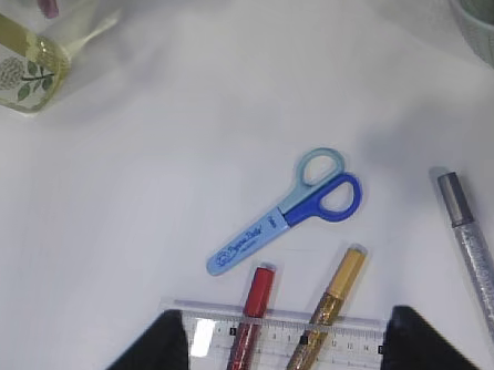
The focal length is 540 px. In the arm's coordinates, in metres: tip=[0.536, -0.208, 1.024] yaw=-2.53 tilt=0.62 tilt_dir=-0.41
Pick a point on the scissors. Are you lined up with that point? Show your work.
Scissors: pixel (300, 205)
Spot straight below the gripper: (406, 281)
Offset right in the picture: about -0.069 m
Offset up in the picture: about 0.051 m
Picture right, in the arm's axes = (cos(yaw), sin(yaw)) = (cos(-2.53), sin(-2.53)) = (-0.819, -0.574)
Picture up, in the arm's axes = (-sin(yaw), cos(yaw)) = (0.574, -0.819)
Move = offset right * picture right + offset up * picture up = -0.069 * (-0.819, -0.574) + 0.051 * (0.574, -0.819) = (0.086, -0.002) m
New position = tip + move = (0.536, -0.208) + (0.086, -0.002) = (0.622, -0.210) m
Distance to move = sqrt(0.086^2 + (-0.002)^2) = 0.086 m
Lined up (within 0.02 m)? 0.086 >= 0.02, so no
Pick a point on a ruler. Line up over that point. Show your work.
Ruler: pixel (352, 349)
Spot straight below the gripper: (406, 281)
Offset right in the picture: about -0.033 m
Offset up in the picture: about -0.042 m
Picture right, in the arm's axes = (cos(yaw), sin(yaw)) = (cos(-2.53), sin(-2.53)) = (-0.819, -0.574)
Picture up, in the arm's axes = (-sin(yaw), cos(yaw)) = (0.574, -0.819)
Move = offset right * picture right + offset up * picture up = -0.033 * (-0.819, -0.574) + (-0.042) * (0.574, -0.819) = (0.003, 0.053) m
New position = tip + move = (0.536, -0.208) + (0.003, 0.053) = (0.539, -0.155) m
Distance to move = sqrt(0.003^2 + 0.053^2) = 0.053 m
Lined up to begin with (within 0.02 m)? 0.053 >= 0.02, so no
